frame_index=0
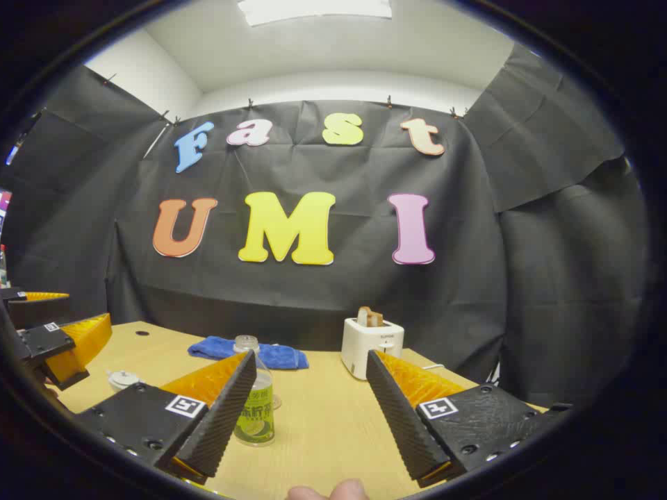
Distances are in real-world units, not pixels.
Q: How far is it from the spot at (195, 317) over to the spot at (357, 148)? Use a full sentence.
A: The actual distance between the spot at (195, 317) and the spot at (357, 148) is close to 1013 mm.
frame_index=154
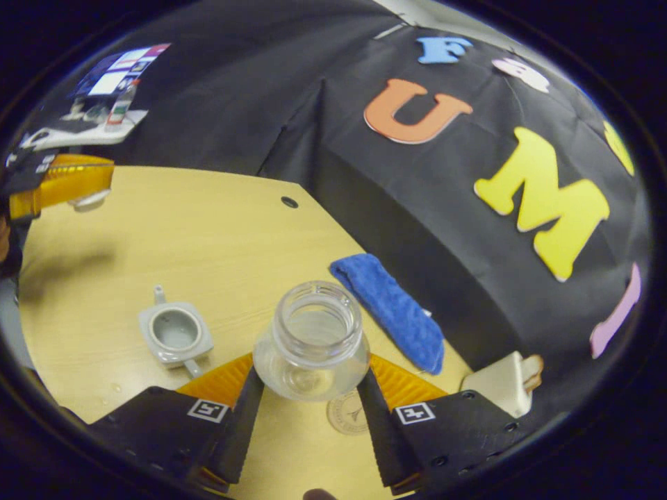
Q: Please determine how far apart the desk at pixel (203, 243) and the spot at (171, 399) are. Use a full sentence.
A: The direct distance between the desk at pixel (203, 243) and the spot at (171, 399) works out to 286 mm.
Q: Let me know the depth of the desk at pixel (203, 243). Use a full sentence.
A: The desk at pixel (203, 243) is at a depth of 295 mm.
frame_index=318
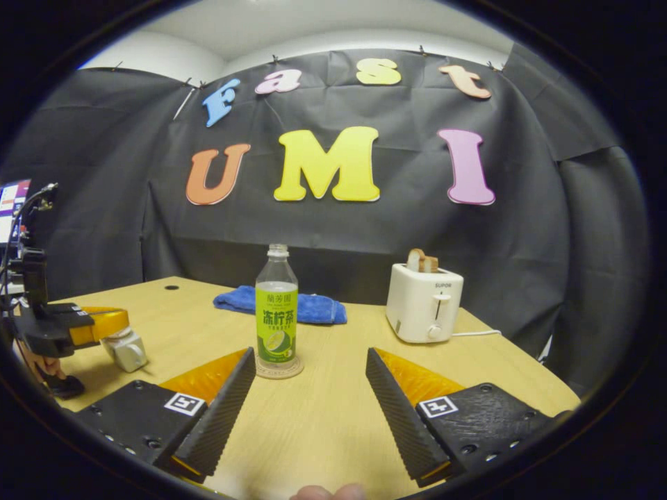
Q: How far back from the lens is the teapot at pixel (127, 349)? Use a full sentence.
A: Along the camera's viewing axis, the teapot at pixel (127, 349) is 167 mm out.
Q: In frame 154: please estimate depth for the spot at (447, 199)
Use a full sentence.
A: Measured from the camera, the spot at (447, 199) is 530 mm away.
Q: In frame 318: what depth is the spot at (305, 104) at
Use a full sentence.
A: The camera's distance to the spot at (305, 104) comes out to 699 mm.
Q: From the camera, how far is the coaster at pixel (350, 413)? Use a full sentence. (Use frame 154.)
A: The estimated depth of the coaster at pixel (350, 413) from the camera is 195 mm.
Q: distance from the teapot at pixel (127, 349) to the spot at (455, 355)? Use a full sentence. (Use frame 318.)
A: The 3D distance between the teapot at pixel (127, 349) and the spot at (455, 355) comes to 507 mm.
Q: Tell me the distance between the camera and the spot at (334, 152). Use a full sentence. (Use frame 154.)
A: The spot at (334, 152) appears at a camera distance of 686 mm.
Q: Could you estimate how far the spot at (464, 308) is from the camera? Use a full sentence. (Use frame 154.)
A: As far as I can tell, the spot at (464, 308) is 503 mm from the camera.
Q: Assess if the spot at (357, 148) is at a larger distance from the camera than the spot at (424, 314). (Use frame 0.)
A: yes
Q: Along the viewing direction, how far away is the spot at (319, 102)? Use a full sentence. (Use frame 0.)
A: The spot at (319, 102) appears at a camera distance of 962 mm.
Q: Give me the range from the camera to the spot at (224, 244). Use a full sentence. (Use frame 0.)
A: Along the camera's viewing axis, the spot at (224, 244) is 776 mm out.
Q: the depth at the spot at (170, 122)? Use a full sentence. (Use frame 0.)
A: Measured from the camera, the spot at (170, 122) is 860 mm away.
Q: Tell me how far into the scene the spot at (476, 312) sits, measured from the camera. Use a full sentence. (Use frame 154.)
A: Seen from the camera, the spot at (476, 312) lies at a depth of 481 mm.
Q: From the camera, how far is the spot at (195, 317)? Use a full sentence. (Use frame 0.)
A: Seen from the camera, the spot at (195, 317) lies at a depth of 701 mm.
